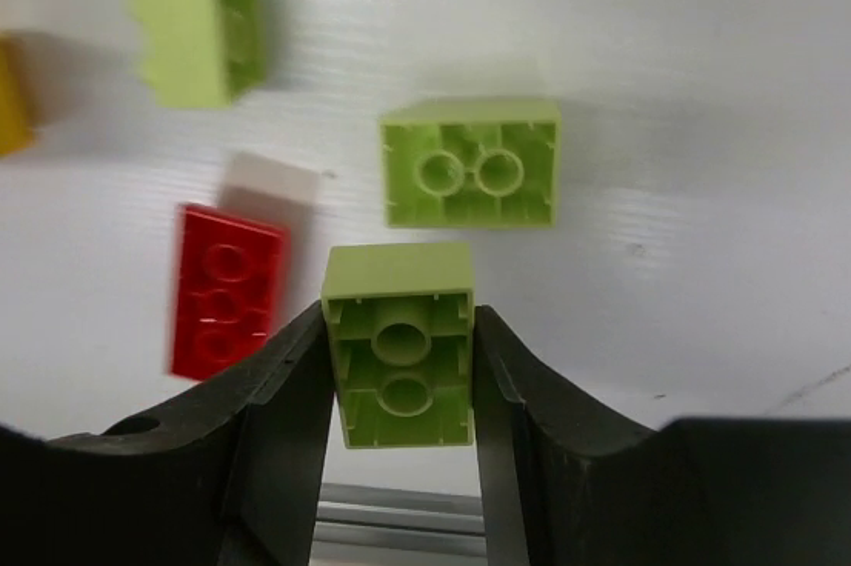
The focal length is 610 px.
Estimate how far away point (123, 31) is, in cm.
17.2
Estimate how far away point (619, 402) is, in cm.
22.0
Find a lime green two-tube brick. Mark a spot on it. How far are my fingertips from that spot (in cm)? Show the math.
Where the fingertips would meet: at (403, 316), depth ≈ 14.9 cm
Lime green two-tube brick: at (394, 300), depth ≈ 12.6 cm
Ahead = object depth − fingertip depth = 12.6 − 14.9 = -2.3 cm
Right of the fingertips ≈ -0.1 cm
Down from the fingertips ≈ -0.6 cm
Distance = √(ahead² + right² + down²) = √((-2.3)² + (-0.1)² + (-0.6)²) = 2.4 cm
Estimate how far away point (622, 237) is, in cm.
19.1
